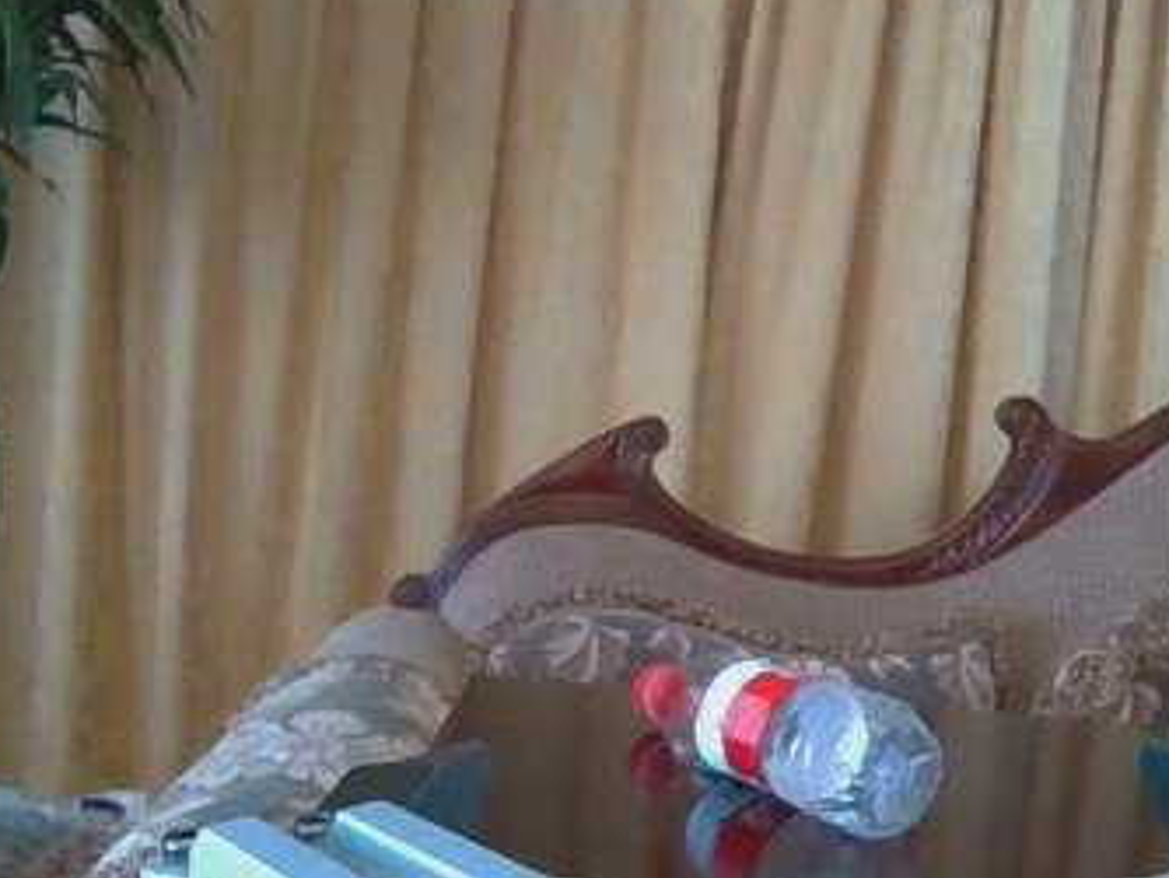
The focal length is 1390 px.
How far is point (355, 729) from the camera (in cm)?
140.6
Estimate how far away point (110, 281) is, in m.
2.43
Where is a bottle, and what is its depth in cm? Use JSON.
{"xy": [848, 753], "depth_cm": 62.2}
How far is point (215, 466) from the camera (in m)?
2.46
